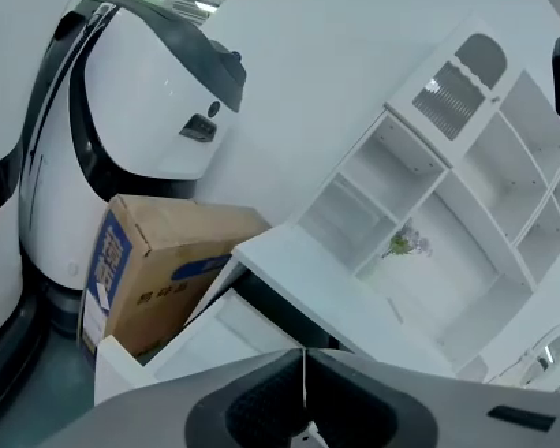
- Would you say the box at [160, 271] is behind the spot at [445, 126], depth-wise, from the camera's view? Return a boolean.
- false
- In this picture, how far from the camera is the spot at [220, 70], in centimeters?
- roughly 52.4 centimeters
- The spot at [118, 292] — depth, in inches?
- roughly 13.9 inches
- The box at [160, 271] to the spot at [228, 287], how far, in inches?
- roughly 6.7 inches
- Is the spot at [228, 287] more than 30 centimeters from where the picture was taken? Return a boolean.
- true
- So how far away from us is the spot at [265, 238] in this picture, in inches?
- roughly 18.5 inches
